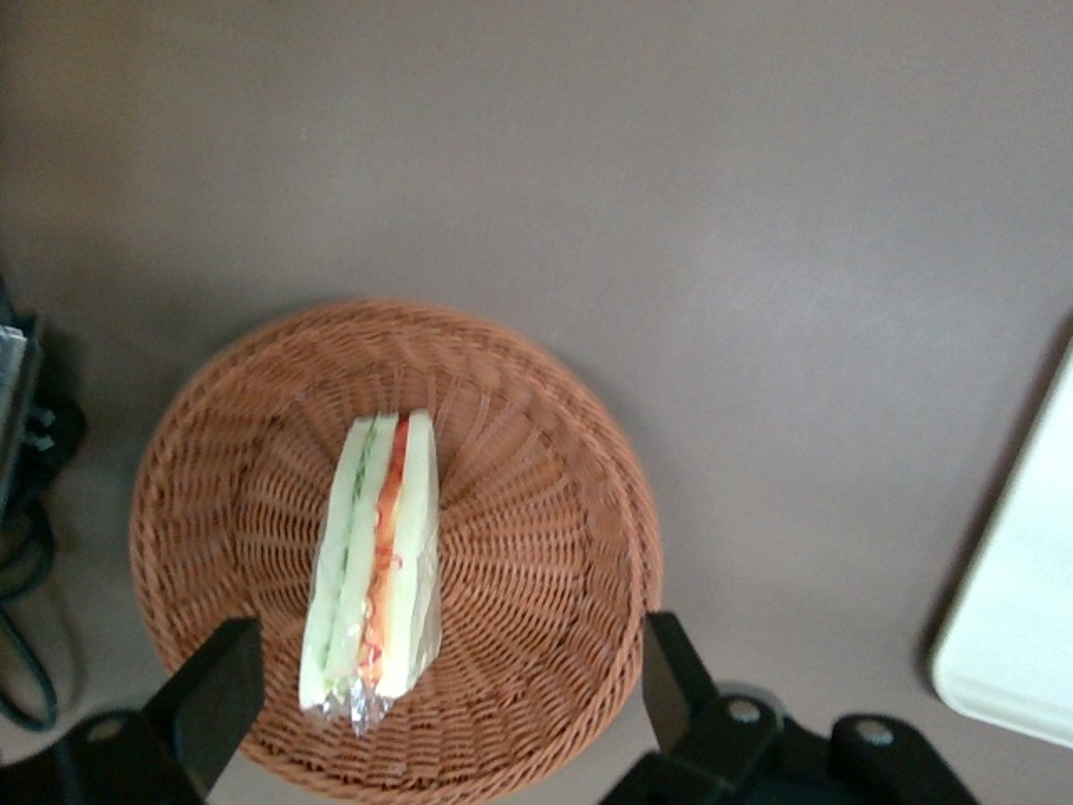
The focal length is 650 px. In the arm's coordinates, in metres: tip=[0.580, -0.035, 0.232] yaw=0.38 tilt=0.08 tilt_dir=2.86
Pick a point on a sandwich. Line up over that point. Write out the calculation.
Sandwich: at (374, 562)
Where the gripper would land: (541, 458)
Offset right in the image: about -0.076 m
Offset up in the image: about -0.036 m
Image right, in the arm's axes = (cos(yaw), sin(yaw)) = (cos(0.38), sin(0.38)) = (0.929, 0.371)
Image up, in the arm's axes = (-sin(yaw), cos(yaw)) = (-0.371, 0.929)
Move = offset right * image right + offset up * image up = -0.076 * (0.929, 0.371) + (-0.036) * (-0.371, 0.929) = (-0.057, -0.062) m
Target = tip + move = (0.580, -0.035) + (-0.057, -0.062) = (0.523, -0.097) m
Length of the move = sqrt((-0.057)^2 + (-0.062)^2) = 0.084 m
Lined up before moving (within 0.02 m)? 0.084 >= 0.02, so no
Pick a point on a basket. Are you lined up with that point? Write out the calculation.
Basket: at (537, 502)
Where the gripper would land: (541, 458)
Offset right in the image: about -0.003 m
Offset up in the image: about -0.026 m
Image right, in the arm's axes = (cos(yaw), sin(yaw)) = (cos(0.38), sin(0.38)) = (0.929, 0.371)
Image up, in the arm's axes = (-sin(yaw), cos(yaw)) = (-0.371, 0.929)
Move = offset right * image right + offset up * image up = -0.003 * (0.929, 0.371) + (-0.026) * (-0.371, 0.929) = (0.007, -0.025) m
Target = tip + move = (0.580, -0.035) + (0.007, -0.025) = (0.587, -0.060) m
Length of the move = sqrt(0.007^2 + (-0.025)^2) = 0.026 m
Lined up (within 0.02 m)? 0.026 >= 0.02, so no
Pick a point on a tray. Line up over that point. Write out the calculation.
Tray: at (1023, 648)
Where the gripper would land: (541, 458)
Offset right in the image: about 0.289 m
Offset up in the image: about -0.121 m
Image right, in the arm's axes = (cos(yaw), sin(yaw)) = (cos(0.38), sin(0.38)) = (0.929, 0.371)
Image up, in the arm's axes = (-sin(yaw), cos(yaw)) = (-0.371, 0.929)
Move = offset right * image right + offset up * image up = 0.289 * (0.929, 0.371) + (-0.121) * (-0.371, 0.929) = (0.313, -0.005) m
Target = tip + move = (0.580, -0.035) + (0.313, -0.005) = (0.893, -0.040) m
Length of the move = sqrt(0.313^2 + (-0.005)^2) = 0.313 m
Lined up before moving (within 0.02 m)? 0.313 >= 0.02, so no
